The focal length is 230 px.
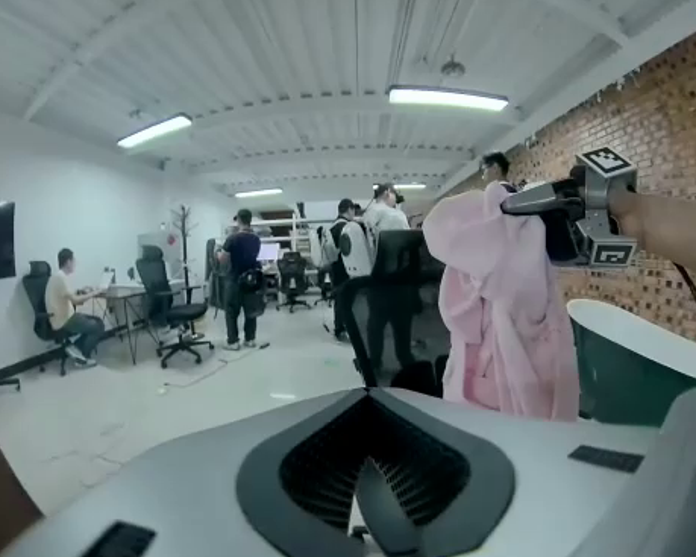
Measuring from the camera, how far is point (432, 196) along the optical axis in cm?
521.8

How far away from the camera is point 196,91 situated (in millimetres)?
1895

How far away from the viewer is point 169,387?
1629 millimetres

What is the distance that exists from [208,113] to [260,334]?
3047 mm

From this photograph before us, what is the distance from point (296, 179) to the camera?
5.04 meters

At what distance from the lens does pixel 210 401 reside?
1.54m

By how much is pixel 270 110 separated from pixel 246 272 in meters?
1.99

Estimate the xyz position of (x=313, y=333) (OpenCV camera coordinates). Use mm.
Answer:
(-491, 764, 3163)

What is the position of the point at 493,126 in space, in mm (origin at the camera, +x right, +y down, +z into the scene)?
(2185, -2319, 2681)

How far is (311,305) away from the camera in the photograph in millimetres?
4672

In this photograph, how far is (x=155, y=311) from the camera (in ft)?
6.48

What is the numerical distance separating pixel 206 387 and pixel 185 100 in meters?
3.12

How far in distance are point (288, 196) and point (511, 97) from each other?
4672mm

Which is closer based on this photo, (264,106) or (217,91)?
(217,91)

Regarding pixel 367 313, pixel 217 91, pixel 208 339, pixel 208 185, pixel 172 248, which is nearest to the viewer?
pixel 367 313

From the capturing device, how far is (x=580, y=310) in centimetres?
121.3

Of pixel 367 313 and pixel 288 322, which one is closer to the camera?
pixel 367 313

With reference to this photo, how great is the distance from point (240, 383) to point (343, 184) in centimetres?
454.3

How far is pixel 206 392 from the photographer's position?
5.434 feet

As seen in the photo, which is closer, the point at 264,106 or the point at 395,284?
the point at 395,284

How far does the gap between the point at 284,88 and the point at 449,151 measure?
125.66 inches

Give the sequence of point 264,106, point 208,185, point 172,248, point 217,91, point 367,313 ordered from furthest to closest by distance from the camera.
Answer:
point 208,185, point 172,248, point 264,106, point 217,91, point 367,313

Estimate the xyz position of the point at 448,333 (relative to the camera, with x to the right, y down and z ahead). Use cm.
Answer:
(32.3, 18.1, 69.5)
